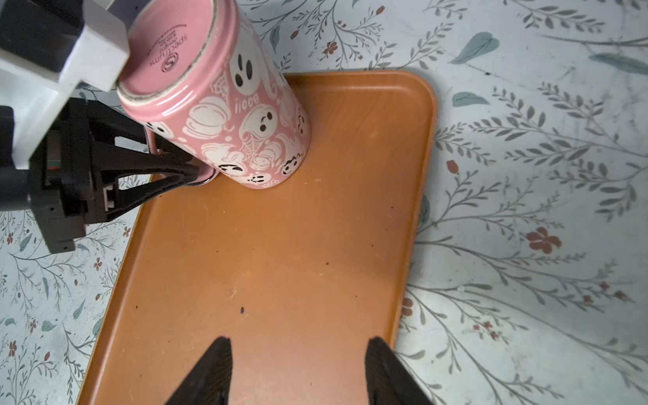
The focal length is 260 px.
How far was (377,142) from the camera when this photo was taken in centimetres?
21.0

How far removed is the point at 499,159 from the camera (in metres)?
0.185

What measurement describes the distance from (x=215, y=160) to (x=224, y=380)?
12.8 centimetres

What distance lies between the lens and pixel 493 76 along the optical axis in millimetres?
197

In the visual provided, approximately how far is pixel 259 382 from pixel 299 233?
11.0cm

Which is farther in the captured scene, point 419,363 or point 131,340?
point 131,340

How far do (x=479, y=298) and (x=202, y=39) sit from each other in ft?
0.681

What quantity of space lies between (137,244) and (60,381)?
17.4cm

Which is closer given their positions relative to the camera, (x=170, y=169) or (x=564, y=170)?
(x=564, y=170)

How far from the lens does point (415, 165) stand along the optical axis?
19.7cm

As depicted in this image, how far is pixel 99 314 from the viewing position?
10.69 inches

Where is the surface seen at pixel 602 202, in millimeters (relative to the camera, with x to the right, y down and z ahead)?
(155, 0, 164)

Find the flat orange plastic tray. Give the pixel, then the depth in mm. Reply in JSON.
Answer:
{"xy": [282, 256], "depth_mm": 213}

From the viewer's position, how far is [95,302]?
0.909 feet

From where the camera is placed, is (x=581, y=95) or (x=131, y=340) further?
(x=131, y=340)

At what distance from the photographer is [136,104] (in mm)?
129

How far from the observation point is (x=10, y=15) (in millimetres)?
94

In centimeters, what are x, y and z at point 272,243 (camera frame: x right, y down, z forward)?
(-4.4, 3.2, 21.9)
